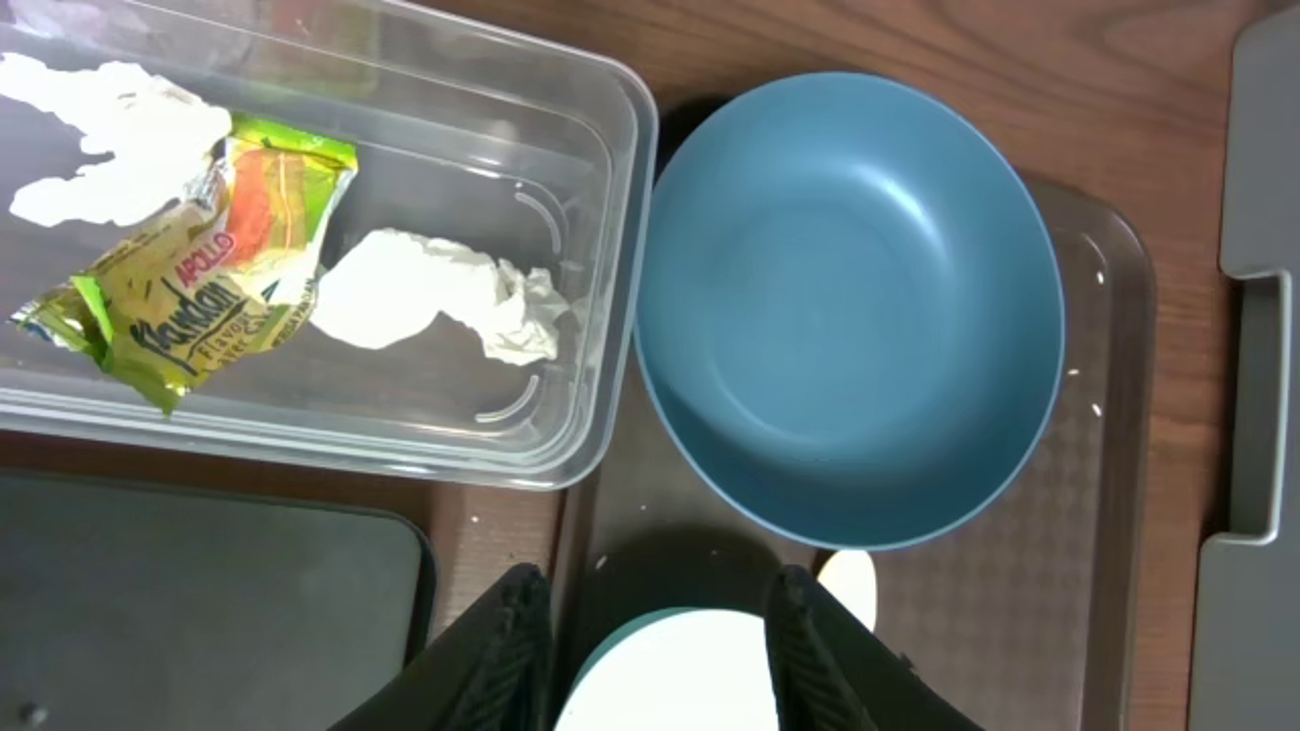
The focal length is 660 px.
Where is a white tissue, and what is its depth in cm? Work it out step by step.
Pixel: (143, 120)
Opposite edges: (115, 63), (115, 222)
Size in pixels = 222 − 63 = 159 px
Physical size ≈ 5.9 cm
Depth = focal length × physical size / size in pixels = 660 × 5.9 / 159 = 24.5 cm
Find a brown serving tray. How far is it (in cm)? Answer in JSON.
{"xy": [1008, 591], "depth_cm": 34.0}
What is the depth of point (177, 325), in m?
0.204
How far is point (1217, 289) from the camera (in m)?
0.391
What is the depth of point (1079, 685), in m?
0.345
